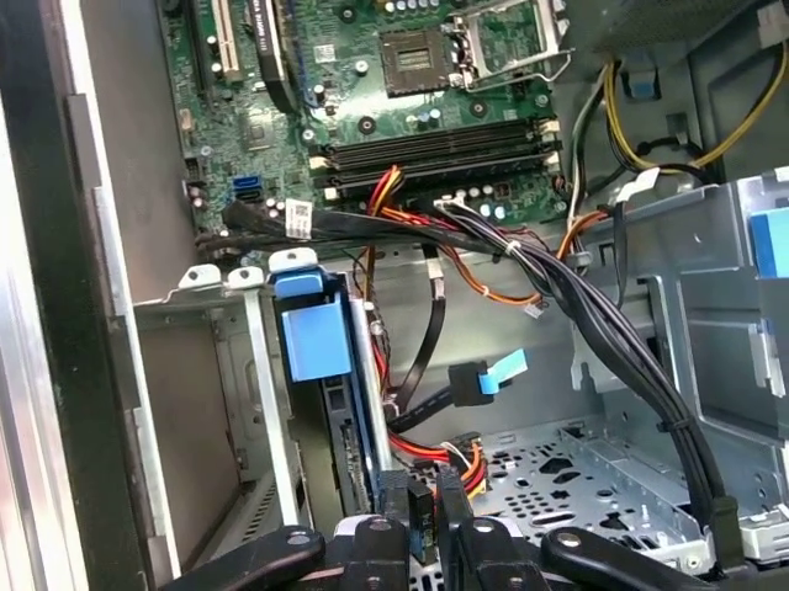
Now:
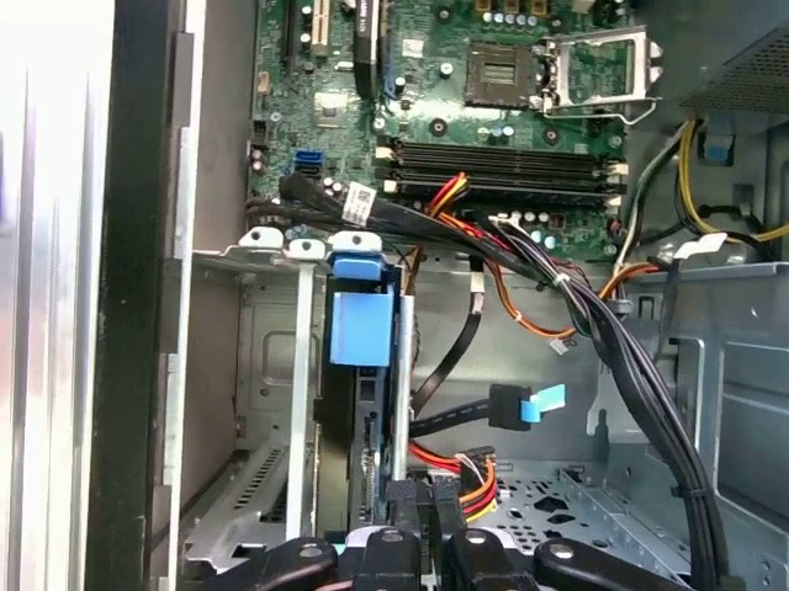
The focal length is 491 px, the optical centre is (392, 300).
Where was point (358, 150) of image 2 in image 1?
[293, 165]
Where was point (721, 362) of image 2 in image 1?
[680, 293]
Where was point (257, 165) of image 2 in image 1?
[197, 202]
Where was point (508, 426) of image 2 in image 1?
[475, 403]
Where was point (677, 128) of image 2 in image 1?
[598, 74]
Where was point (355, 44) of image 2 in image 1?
[261, 64]
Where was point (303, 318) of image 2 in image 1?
[258, 344]
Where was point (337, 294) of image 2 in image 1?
[285, 314]
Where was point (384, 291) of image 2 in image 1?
[331, 300]
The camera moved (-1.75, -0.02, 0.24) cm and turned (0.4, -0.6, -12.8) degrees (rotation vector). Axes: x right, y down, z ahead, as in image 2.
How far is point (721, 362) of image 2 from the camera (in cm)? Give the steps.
Match in image 1: (680, 293)
Lens distortion: small
With the camera's turn undone = (680, 293) rotated by (-0.4, 0.6, 12.8) degrees = (681, 361)
Disparity in x = 681 - 721 = -40 px
Pixels from centre = 681 - 392 = 289 px
Depth = (focal length × move right - pixels from centre × move ahead) / disparity = (491 × (-1.75) - 289 × 0.24) / (-40) = (-859.25 - 69.36) / (-40) = -928.61 / (-40) = 23.2 cm
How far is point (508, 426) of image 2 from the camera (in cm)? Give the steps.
Match in image 1: (475, 403)
Lens distortion: small
With the camera's turn undone = (475, 403) rotated by (-0.4, 0.6, 12.8) degrees = (455, 423)
Disparity in x = 455 - 508 = -53 px
Pixels from centre = 455 - 392 = 63 px
Depth = (focal length × move right - pixels from centre × move ahead) / disparity = (491 × (-1.75) - 63 × 0.24) / (-53) = (-859.25 - 15.12) / (-53) = -874.37 / (-53) = 16.5 cm
